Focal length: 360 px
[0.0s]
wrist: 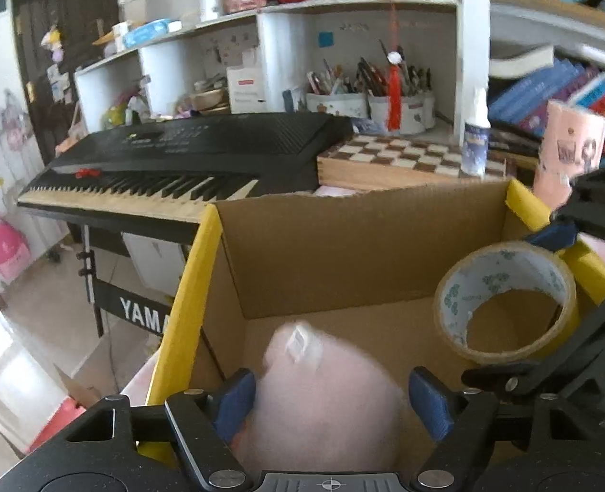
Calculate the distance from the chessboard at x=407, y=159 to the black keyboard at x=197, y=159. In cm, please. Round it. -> 37cm
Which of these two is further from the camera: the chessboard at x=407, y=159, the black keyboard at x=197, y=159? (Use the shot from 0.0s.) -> the black keyboard
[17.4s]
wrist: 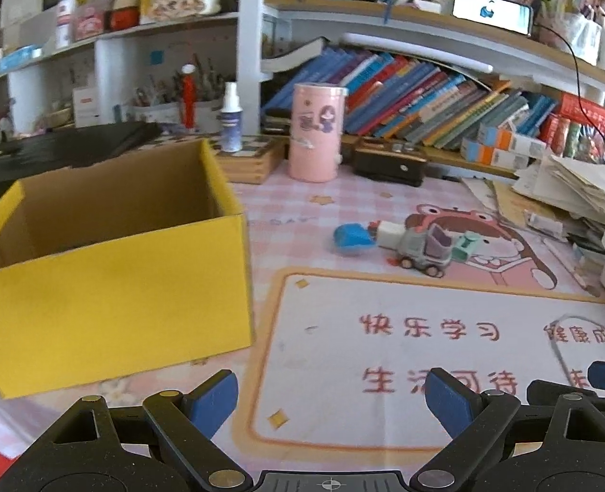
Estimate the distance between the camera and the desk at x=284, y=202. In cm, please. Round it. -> 52cm
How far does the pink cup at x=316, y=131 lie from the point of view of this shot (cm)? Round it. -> 54cm
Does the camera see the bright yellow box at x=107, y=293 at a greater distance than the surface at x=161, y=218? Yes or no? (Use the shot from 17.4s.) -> no
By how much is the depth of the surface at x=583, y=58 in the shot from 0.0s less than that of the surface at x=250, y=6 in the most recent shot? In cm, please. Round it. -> 15cm
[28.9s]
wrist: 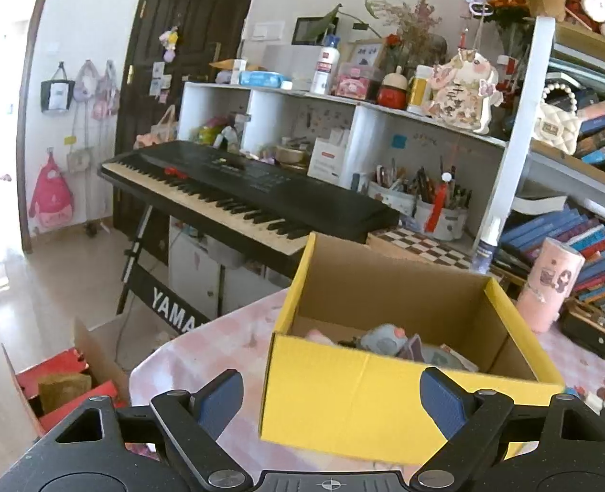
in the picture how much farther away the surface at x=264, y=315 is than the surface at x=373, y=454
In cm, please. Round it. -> 19cm
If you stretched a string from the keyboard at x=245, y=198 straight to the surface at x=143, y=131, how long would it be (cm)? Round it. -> 154cm
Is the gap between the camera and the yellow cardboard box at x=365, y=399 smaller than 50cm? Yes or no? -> yes
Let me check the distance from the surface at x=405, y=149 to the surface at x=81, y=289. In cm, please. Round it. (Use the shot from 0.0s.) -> 185cm
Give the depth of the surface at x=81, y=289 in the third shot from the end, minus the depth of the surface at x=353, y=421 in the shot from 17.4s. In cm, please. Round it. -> 147cm
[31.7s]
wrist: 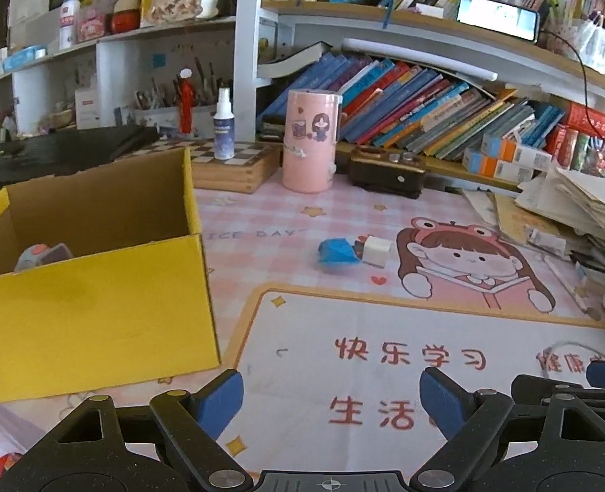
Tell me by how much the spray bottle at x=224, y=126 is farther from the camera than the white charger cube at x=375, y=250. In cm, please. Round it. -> 14cm
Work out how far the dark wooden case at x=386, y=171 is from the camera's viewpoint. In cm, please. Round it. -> 58cm
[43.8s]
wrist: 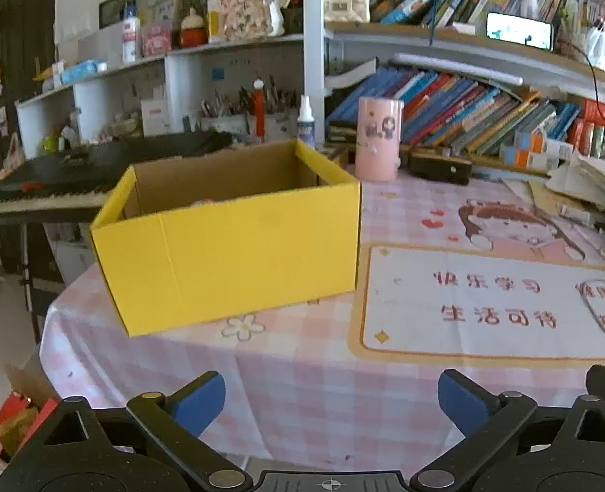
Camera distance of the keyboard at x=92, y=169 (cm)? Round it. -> 79cm
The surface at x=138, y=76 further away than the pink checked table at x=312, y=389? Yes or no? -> yes
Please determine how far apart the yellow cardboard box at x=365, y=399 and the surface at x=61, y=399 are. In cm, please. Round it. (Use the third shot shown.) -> 99cm
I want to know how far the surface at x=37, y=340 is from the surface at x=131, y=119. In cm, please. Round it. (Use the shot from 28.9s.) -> 146cm
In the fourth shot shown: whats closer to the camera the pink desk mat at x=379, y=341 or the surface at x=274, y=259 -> the pink desk mat at x=379, y=341
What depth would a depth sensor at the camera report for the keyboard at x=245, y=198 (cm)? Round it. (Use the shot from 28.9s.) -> 83cm
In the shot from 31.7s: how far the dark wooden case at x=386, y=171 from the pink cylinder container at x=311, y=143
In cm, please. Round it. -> 14cm
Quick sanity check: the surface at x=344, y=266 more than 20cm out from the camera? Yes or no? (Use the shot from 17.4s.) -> yes
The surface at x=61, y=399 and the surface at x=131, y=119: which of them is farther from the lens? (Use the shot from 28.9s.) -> the surface at x=131, y=119
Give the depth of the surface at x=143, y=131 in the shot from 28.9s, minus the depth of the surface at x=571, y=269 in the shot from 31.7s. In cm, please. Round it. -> 154cm
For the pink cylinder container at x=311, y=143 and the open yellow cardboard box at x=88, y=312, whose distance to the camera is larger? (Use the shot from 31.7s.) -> the pink cylinder container
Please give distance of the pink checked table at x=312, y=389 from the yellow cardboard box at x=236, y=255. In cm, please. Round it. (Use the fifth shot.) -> 13cm
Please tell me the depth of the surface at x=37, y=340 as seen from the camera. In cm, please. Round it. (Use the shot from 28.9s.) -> 124cm
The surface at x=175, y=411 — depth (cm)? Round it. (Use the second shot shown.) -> 8cm
